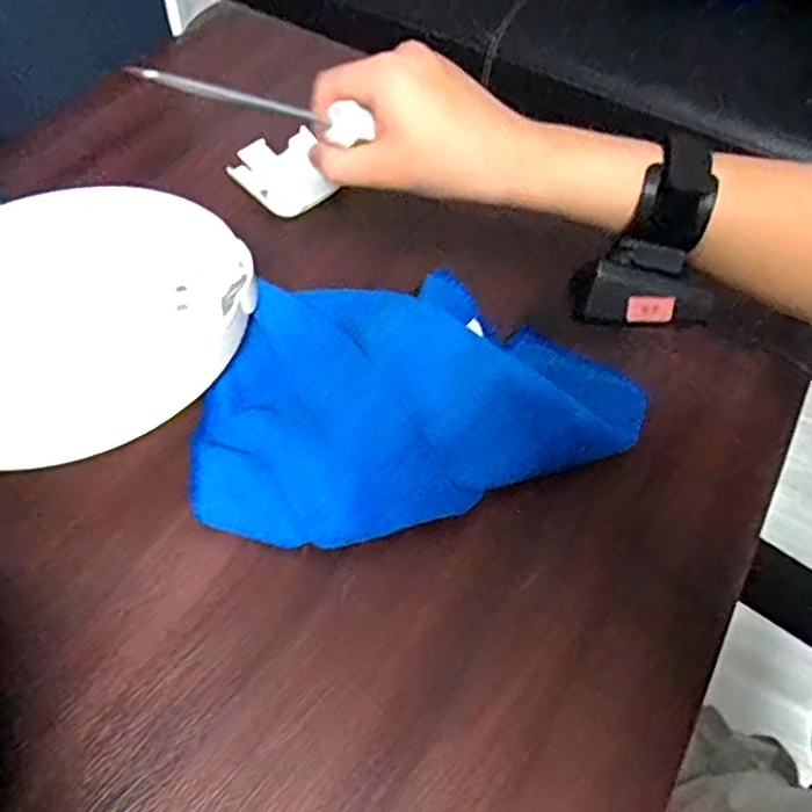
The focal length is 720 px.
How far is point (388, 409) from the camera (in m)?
0.396
